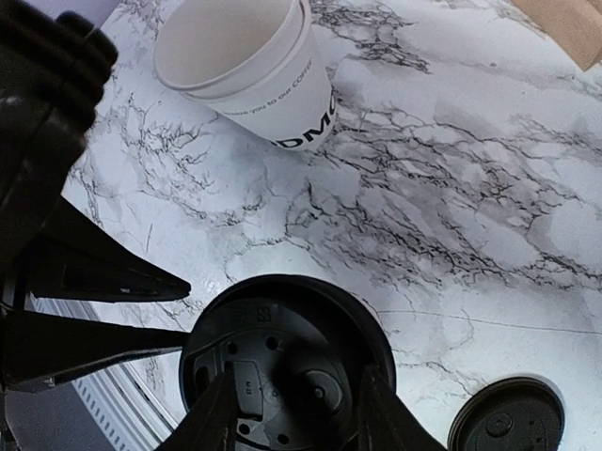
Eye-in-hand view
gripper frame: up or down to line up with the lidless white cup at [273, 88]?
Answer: up
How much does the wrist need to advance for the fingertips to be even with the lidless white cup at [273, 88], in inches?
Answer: 4.3
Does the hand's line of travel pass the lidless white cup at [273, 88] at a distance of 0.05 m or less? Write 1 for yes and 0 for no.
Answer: 0
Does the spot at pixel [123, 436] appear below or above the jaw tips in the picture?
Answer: below
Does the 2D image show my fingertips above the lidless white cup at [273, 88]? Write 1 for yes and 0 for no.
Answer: 0
